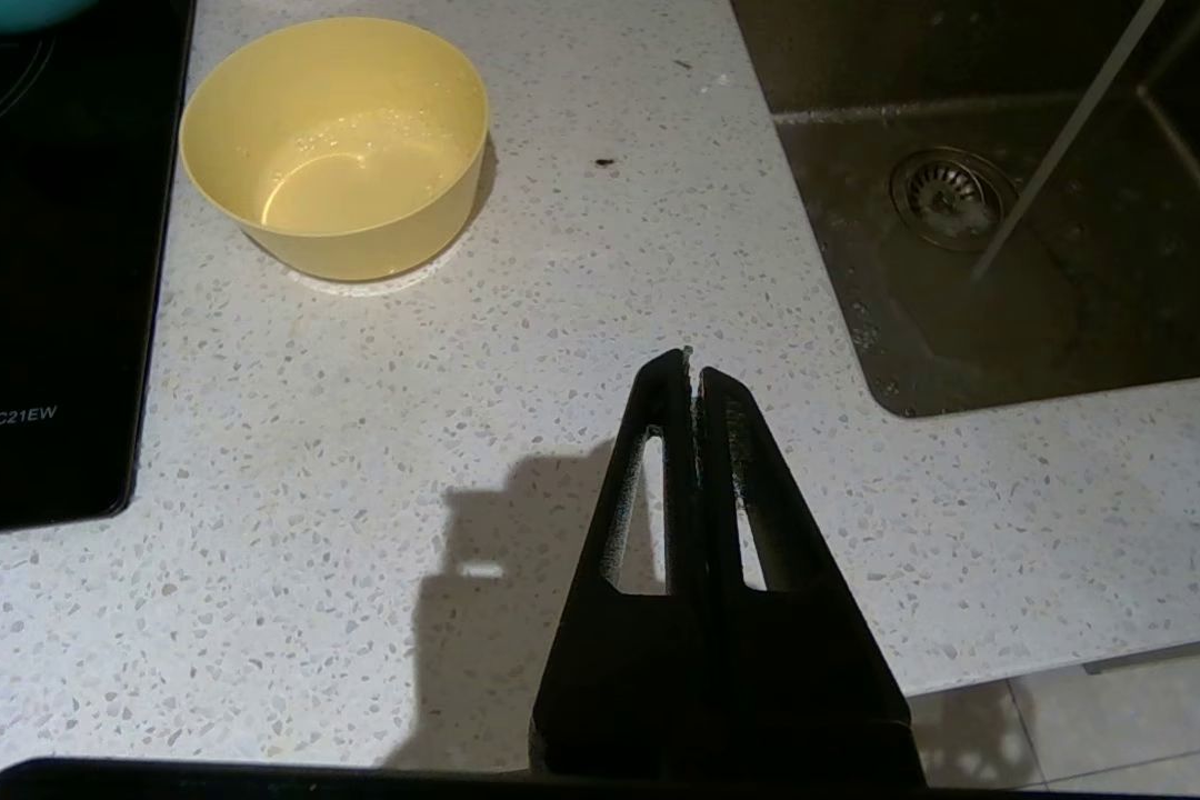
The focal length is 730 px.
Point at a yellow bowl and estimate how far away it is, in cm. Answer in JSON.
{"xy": [333, 146], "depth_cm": 34.8}
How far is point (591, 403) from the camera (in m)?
0.300
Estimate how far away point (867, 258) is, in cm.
60.4
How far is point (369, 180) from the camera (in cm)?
34.2
